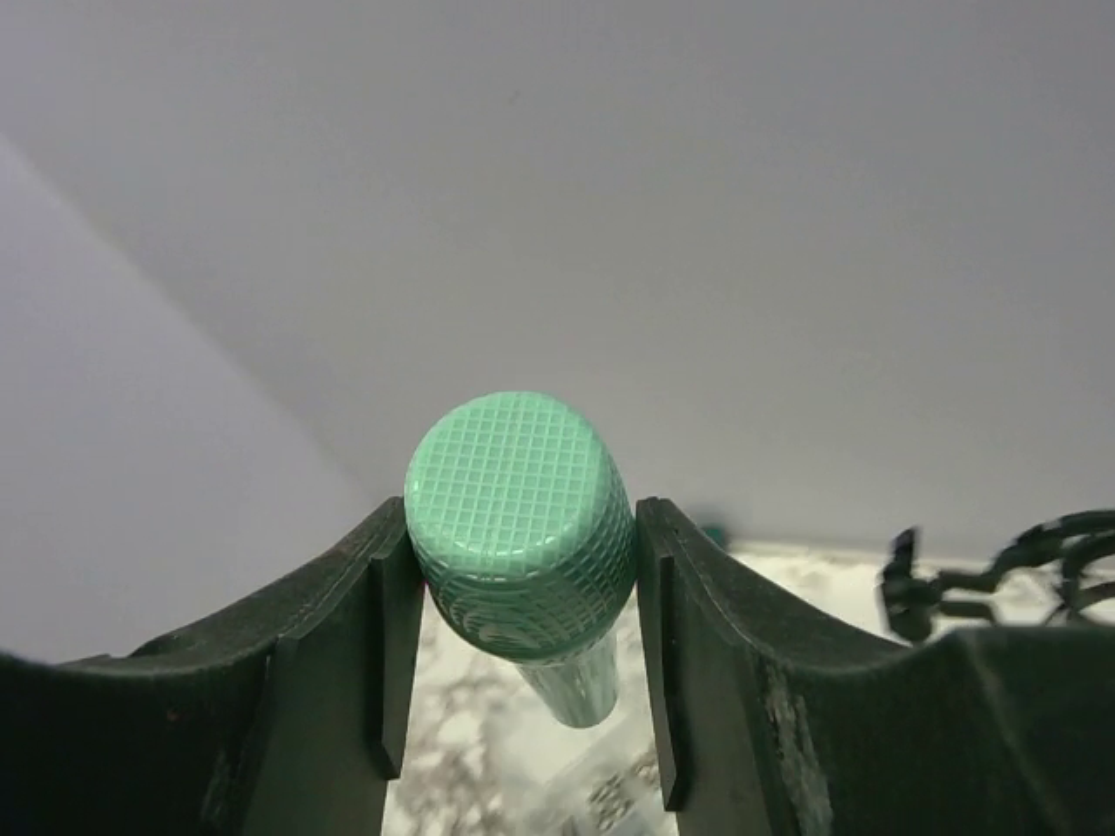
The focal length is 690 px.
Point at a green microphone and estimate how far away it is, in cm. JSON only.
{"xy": [520, 521], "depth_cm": 11.8}
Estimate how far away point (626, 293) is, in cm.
54.1
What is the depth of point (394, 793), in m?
0.106
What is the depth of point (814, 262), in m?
0.456
